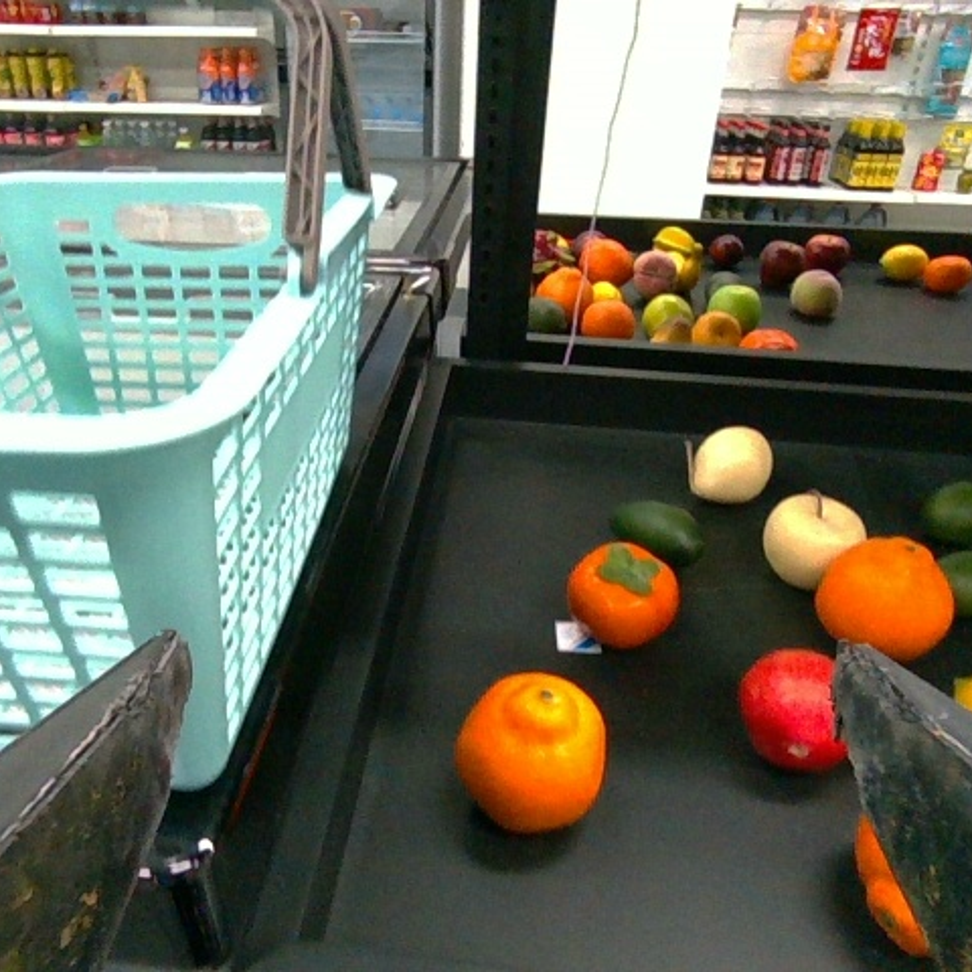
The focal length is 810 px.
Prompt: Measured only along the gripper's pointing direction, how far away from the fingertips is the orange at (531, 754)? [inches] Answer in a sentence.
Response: Moving straight along its axis, the tool tip reaches the level of the orange at (531, 754) after 10.0 inches.

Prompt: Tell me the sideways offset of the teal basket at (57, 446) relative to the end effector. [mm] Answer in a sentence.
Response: For the fingers to line up with the teal basket at (57, 446), the hand should shift 103 millimetres to the left.

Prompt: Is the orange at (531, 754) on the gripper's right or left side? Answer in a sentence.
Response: To bring the tool in line with the orange at (531, 754), nudge it right.

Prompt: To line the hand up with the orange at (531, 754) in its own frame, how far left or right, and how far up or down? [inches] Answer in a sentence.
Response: The gripper should go 1.8 inches to the right and 11.7 inches down.

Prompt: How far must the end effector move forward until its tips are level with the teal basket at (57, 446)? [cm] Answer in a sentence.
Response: For the fingertips to be even with the teal basket at (57, 446), the arm must advance 10.1 centimetres.

